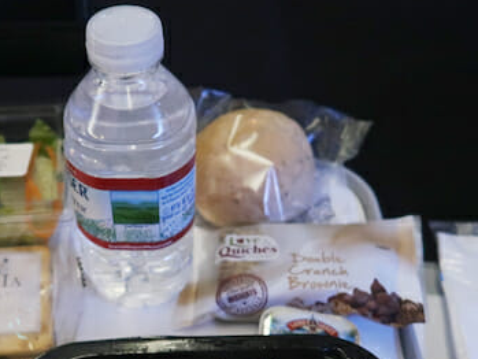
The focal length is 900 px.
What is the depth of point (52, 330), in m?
0.406
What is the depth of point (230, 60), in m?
0.533
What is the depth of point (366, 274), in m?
0.407
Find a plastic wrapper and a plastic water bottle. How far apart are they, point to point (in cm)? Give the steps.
Plastic wrapper: at (311, 271), depth ≈ 40.8 cm
Plastic water bottle: at (132, 162), depth ≈ 39.9 cm
Difference across the image ≈ 9.4 cm
Depth difference = 40.8 − 39.9 = 0.9 cm
Distance = √(difference across the image² + depth difference²) = √(9.4² + 0.9²) = 9.4 cm
